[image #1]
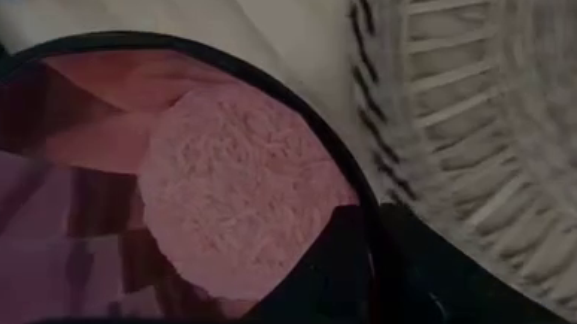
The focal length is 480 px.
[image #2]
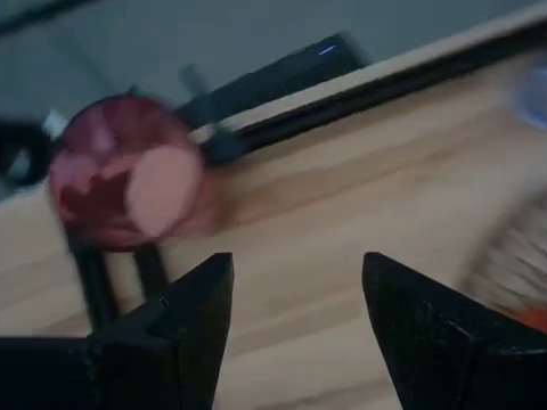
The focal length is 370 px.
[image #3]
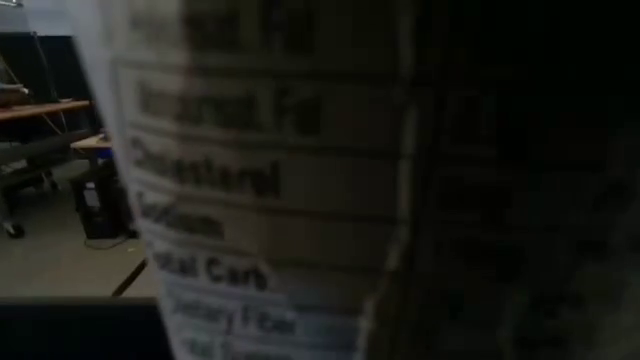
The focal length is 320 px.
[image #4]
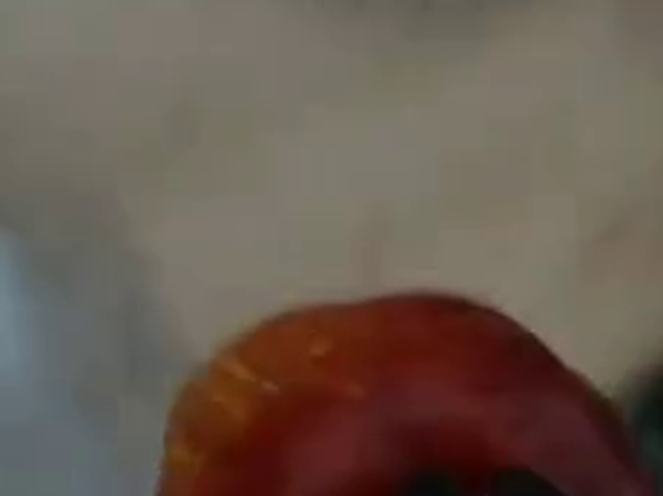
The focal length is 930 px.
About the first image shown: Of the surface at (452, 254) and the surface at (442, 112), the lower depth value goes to the surface at (452, 254).
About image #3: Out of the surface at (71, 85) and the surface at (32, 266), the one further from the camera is the surface at (71, 85).
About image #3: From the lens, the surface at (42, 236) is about 282.3 centimeters away.
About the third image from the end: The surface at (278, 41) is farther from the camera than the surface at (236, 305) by 90.9 centimeters.
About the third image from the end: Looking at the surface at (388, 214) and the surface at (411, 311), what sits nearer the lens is the surface at (411, 311).
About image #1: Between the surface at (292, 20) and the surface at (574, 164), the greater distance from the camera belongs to the surface at (292, 20).
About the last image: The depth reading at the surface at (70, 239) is 31.2 centimeters.
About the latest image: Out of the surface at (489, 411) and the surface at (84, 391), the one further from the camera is the surface at (84, 391).
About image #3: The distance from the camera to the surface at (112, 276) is 228.6 centimeters.
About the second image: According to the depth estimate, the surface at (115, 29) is 130.4 centimeters from the camera.
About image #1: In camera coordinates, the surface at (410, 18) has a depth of 21.4 centimeters.
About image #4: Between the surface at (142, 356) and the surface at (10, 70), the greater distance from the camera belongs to the surface at (142, 356).
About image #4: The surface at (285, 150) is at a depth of 34.2 centimeters.
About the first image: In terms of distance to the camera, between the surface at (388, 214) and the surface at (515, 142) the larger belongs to the surface at (515, 142).
